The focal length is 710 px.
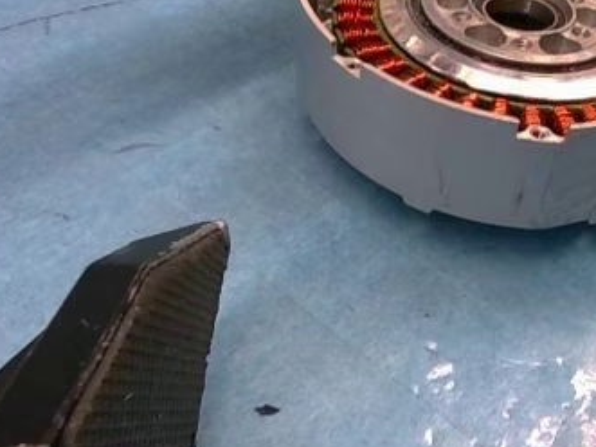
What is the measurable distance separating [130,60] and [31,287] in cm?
6.6

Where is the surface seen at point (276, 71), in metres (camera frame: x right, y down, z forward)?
(-0.005, -0.036, 0.168)

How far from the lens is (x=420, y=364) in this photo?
4.51 inches

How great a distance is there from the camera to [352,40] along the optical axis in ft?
0.44

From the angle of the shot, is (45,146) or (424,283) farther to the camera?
(45,146)

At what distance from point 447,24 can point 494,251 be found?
4.5 cm

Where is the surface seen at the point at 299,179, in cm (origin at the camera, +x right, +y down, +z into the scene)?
(0.1, -0.9, 14.4)

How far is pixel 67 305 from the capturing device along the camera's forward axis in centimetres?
8.0

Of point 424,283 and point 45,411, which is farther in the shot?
point 424,283

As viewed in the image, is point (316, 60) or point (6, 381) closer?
point (6, 381)

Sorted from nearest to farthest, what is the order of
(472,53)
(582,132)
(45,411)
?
(45,411), (582,132), (472,53)

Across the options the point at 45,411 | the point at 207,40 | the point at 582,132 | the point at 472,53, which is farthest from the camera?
the point at 207,40

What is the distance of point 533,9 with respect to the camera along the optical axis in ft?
0.48

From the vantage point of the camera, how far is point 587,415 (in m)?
0.11

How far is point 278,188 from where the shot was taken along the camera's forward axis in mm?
142

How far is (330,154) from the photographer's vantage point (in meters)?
0.15

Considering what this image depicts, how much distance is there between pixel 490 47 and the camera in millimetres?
132

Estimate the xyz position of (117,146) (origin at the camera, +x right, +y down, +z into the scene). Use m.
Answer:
(-0.036, -0.016, 0.150)

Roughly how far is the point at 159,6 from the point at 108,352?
134 mm

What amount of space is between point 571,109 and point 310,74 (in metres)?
0.05

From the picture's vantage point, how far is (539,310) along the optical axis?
12.1 centimetres

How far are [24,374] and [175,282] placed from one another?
0.02 metres

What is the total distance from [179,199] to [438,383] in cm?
6.0
